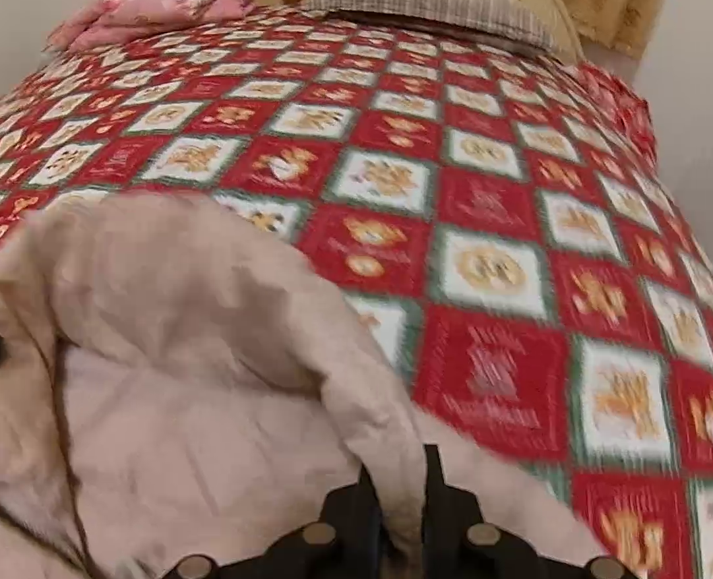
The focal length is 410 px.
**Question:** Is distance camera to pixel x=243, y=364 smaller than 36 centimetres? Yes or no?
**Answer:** yes

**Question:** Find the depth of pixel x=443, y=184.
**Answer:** 36.2 centimetres

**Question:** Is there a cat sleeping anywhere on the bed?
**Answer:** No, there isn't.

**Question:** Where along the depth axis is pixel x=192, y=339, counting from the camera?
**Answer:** 16.8 centimetres

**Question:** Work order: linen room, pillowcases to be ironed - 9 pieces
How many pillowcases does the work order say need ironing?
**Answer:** 9 pieces

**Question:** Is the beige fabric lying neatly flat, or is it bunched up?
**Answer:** The beige fabric is bunched up, with a raised fold in it.

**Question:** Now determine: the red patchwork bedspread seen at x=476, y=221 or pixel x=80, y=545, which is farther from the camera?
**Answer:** the red patchwork bedspread seen at x=476, y=221

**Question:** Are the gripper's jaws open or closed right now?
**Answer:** The gripper looks closed, pinching a fold of the beige fabric.

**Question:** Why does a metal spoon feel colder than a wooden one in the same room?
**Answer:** Metal conducts heat away from your hand faster than wood does.

